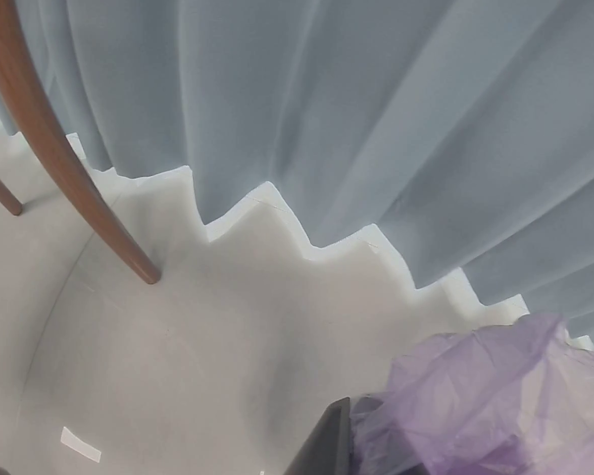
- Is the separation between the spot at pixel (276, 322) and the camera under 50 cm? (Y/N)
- Y
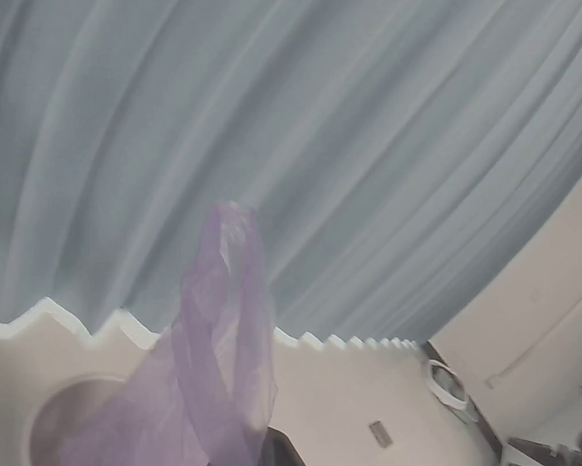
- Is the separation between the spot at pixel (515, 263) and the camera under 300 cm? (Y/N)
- Y
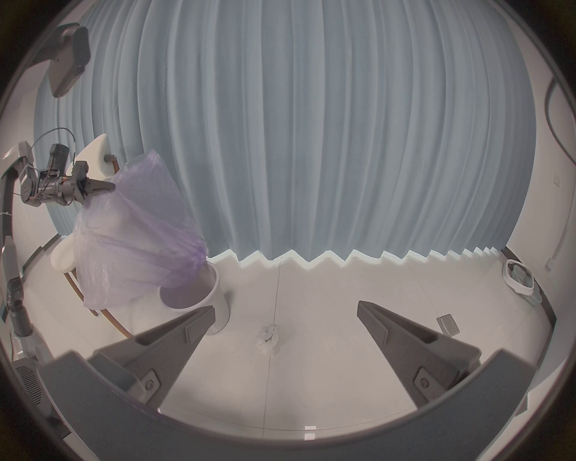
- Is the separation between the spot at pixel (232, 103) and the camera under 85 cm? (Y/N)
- Y
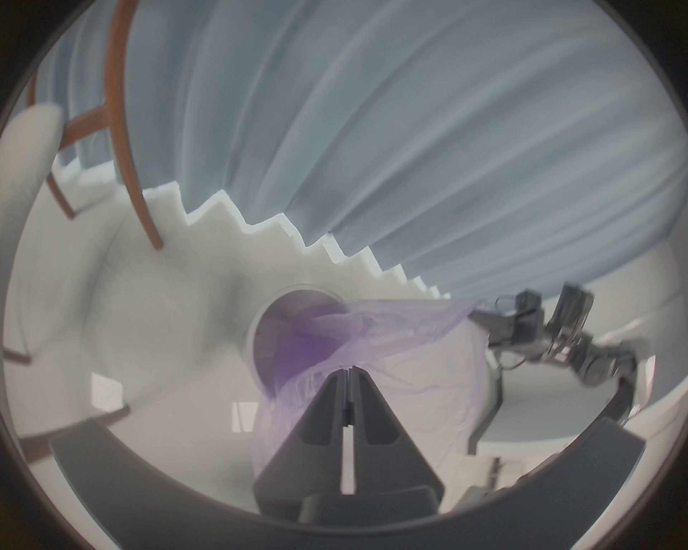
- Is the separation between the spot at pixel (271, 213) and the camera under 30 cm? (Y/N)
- N
